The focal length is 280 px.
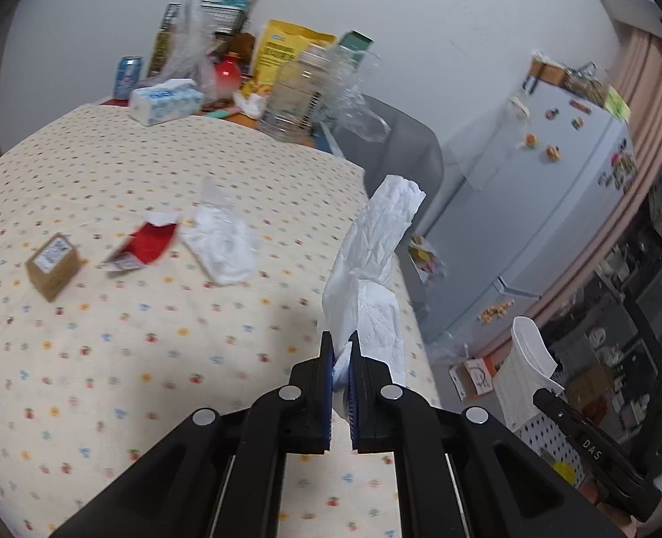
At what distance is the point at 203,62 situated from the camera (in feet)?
1.626

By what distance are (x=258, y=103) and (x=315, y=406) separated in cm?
76.4

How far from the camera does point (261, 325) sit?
8.78 inches

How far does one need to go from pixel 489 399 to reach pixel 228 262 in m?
1.599

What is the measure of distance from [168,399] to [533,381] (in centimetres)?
30.3

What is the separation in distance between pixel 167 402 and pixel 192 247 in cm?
14.9

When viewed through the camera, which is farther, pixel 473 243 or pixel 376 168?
pixel 473 243

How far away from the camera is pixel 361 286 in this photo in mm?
134

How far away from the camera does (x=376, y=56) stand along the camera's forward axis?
0.520m

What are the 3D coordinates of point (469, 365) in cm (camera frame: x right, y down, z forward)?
(72.1, 50.5, 125.8)

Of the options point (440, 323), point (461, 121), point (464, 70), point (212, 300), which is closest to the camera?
point (212, 300)

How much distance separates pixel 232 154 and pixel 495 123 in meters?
1.173

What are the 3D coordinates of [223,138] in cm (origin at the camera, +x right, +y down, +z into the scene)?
(-20.2, -24.4, 45.2)

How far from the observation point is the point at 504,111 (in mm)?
930

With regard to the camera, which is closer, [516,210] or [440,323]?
[516,210]

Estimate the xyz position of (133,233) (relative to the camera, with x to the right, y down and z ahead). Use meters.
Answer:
(-0.195, -0.035, 0.221)

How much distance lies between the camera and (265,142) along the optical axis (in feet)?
1.674

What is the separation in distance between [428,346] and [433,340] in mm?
73

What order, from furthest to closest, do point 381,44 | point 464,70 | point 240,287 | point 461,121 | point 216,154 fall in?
point 461,121 → point 464,70 → point 381,44 → point 216,154 → point 240,287

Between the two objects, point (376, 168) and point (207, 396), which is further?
point (376, 168)

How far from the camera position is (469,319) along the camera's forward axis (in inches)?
42.43

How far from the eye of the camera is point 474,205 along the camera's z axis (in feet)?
3.679

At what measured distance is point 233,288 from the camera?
23.7 centimetres
